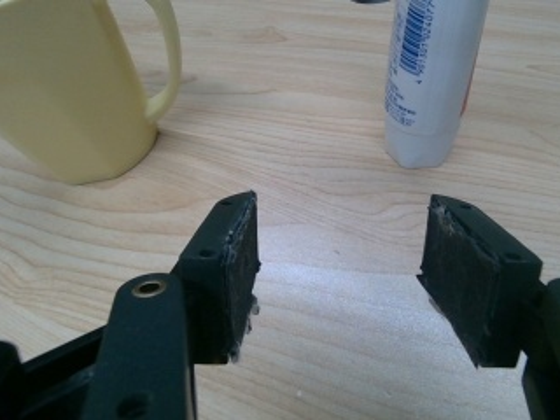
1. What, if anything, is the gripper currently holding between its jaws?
Nothing; the jaws are empty.
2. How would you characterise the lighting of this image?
Adequate, with a soft reflection on the surface.
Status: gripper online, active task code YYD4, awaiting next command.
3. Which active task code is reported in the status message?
YYD4
4. In the actual world, the tube at (429, 79) is how far from the mug at (53, 97) in centimeters?
16.8 cm
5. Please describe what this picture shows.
The picture shows an open black gripper above a light wood-grain surface, with a pale yellow mug at the upper left and a white container bearing a barcode at the upper right.
6. Is the mug at (53, 97) less than 40 cm from the camera?
yes
